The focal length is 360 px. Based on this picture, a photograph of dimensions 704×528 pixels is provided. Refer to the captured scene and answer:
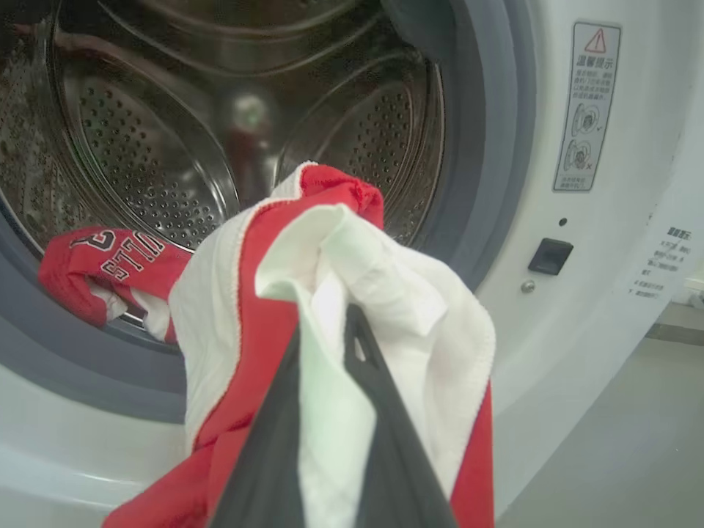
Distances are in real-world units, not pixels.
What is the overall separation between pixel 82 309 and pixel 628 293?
34.5 centimetres

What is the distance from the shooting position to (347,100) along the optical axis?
0.435 meters

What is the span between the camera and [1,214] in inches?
8.05

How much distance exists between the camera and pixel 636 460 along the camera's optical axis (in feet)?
2.388

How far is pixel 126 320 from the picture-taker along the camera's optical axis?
9.91 inches

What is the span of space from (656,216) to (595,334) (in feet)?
0.262

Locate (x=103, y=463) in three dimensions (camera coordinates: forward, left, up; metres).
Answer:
(0.236, 0.170, -0.138)

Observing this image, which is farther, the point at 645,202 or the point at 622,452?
the point at 622,452

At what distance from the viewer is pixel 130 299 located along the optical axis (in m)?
0.250

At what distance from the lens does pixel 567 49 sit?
0.160 metres

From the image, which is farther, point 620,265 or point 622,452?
point 622,452

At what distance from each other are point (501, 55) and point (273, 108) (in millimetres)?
331

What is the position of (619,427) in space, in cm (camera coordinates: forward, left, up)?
(80.7, -58.2, -35.6)

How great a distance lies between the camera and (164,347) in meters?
0.256

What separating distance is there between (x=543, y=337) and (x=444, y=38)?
0.186m

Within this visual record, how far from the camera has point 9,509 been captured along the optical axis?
8.66 inches
